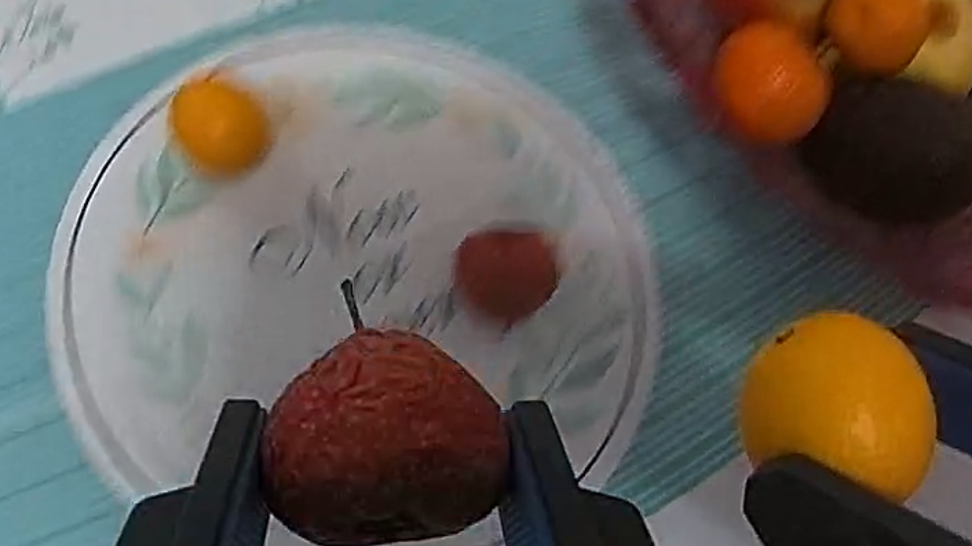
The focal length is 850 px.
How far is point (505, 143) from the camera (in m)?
0.307
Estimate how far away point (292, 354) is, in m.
0.263
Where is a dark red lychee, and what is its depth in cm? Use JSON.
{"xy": [384, 442], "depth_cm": 10.2}
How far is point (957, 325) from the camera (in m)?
0.287
